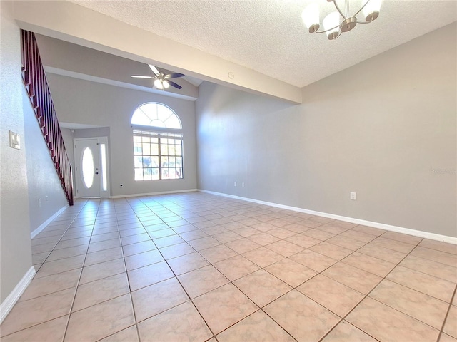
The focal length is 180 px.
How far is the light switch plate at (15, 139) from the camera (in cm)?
147.8
